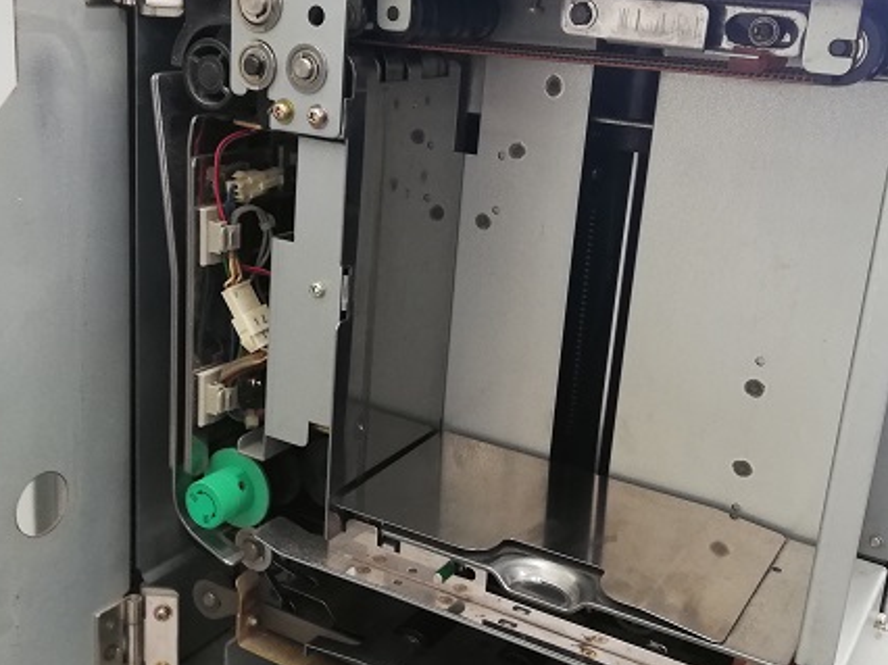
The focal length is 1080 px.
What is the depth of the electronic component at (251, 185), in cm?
46.8
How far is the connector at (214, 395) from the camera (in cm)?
48.6
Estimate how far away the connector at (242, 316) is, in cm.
47.1
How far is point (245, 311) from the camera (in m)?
0.465
